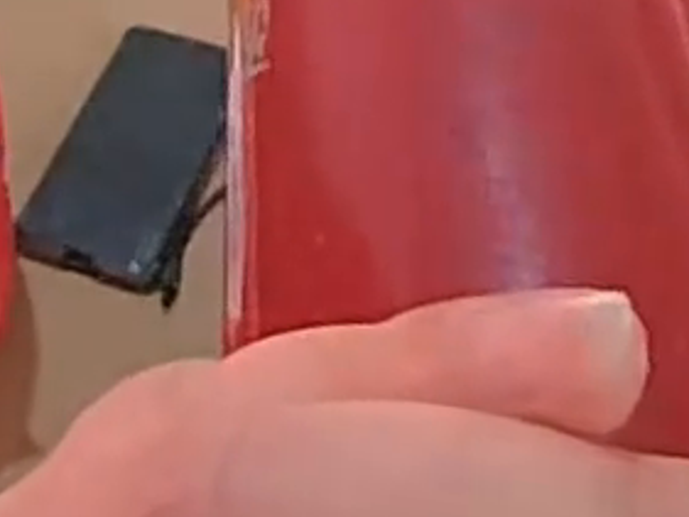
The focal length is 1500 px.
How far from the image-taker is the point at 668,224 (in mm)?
157

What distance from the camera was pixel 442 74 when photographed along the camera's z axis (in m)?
0.167

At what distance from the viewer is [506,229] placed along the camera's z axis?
0.153 meters

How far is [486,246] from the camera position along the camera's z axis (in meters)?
0.153

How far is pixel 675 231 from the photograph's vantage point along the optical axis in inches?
6.17

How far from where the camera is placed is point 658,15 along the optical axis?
0.589 feet

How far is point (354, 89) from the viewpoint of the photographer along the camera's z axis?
16.8cm

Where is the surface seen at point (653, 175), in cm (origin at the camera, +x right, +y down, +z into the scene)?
(3.2, -0.9, 16.1)

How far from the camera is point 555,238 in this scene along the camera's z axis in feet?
0.502

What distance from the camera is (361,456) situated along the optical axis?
0.333 ft

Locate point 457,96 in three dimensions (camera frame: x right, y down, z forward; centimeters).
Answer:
(1.2, -1.8, 16.5)
